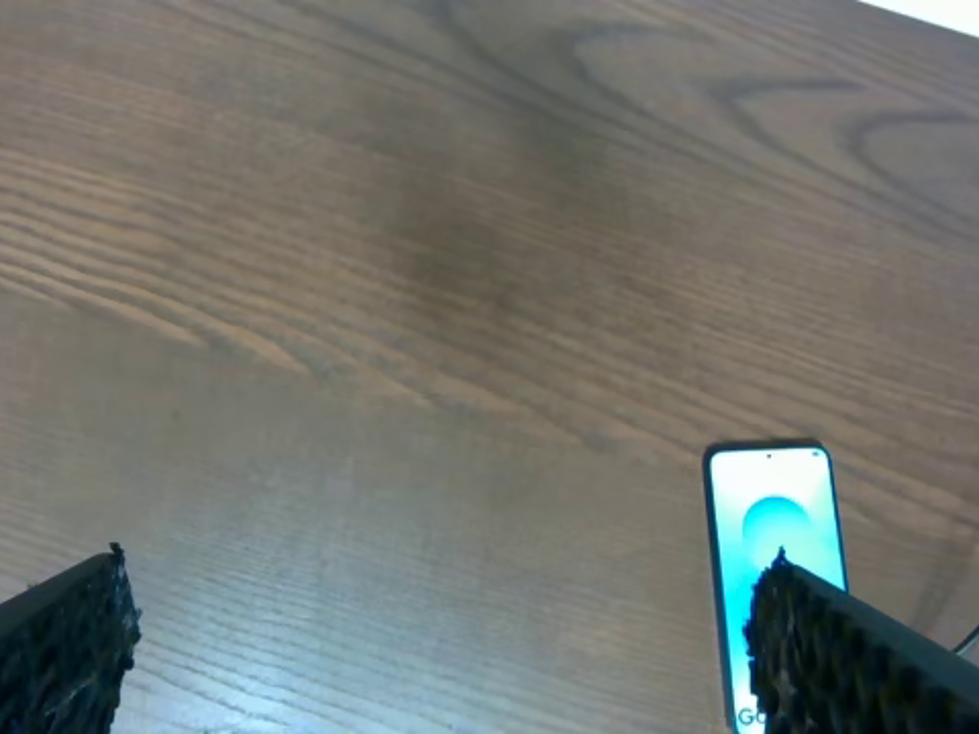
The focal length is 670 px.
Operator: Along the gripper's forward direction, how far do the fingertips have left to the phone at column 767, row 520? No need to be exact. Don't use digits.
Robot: Nine inches
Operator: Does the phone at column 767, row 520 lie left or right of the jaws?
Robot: Right
